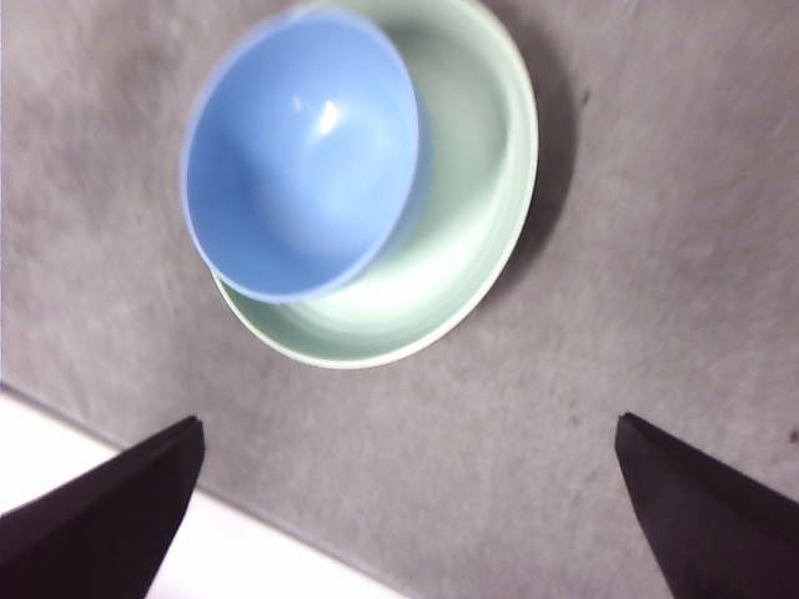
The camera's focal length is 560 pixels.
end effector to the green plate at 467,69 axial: 20.8 centimetres
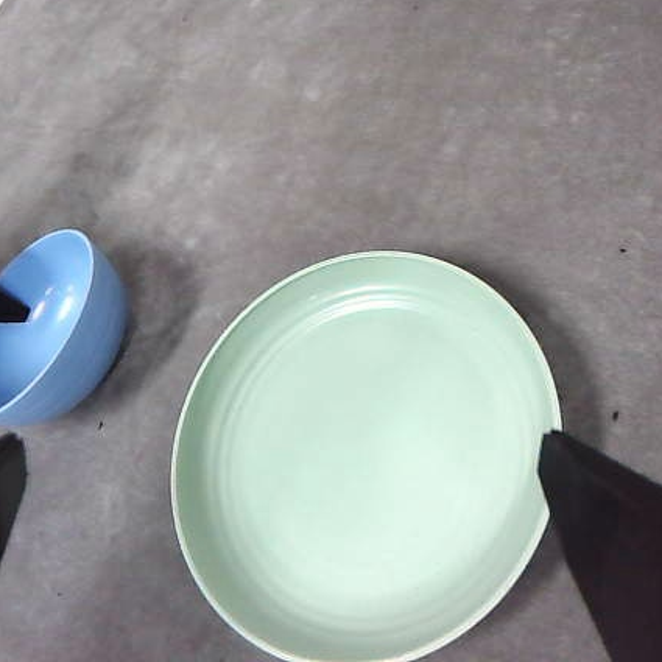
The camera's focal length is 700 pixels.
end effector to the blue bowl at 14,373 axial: 32.7 centimetres
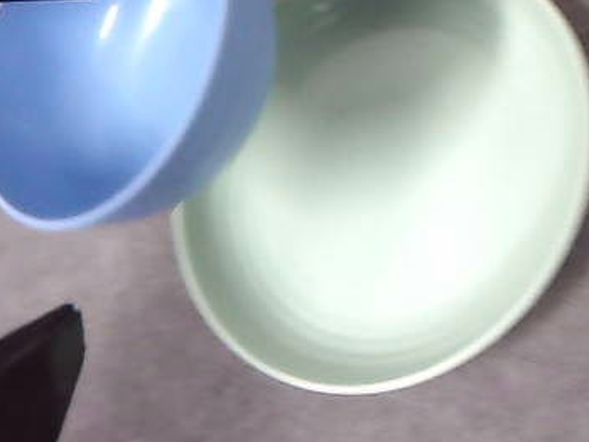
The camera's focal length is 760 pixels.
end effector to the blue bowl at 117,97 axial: 22.3 centimetres
